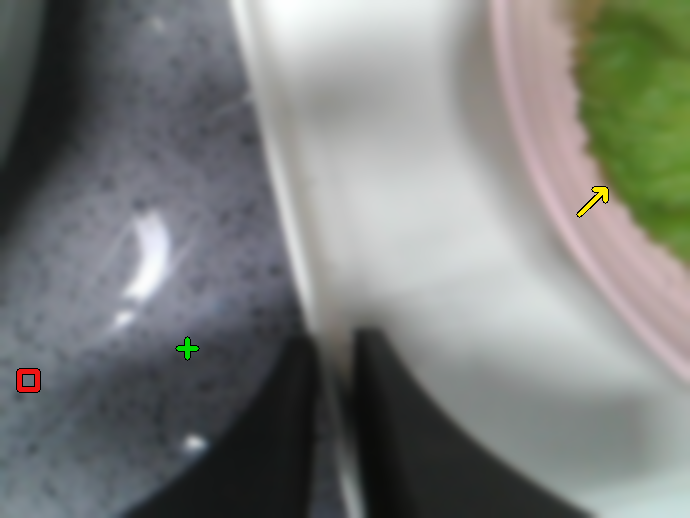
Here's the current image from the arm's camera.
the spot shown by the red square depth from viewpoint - 13 centimetres
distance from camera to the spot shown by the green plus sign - 13 centimetres
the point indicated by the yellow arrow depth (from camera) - 9 centimetres
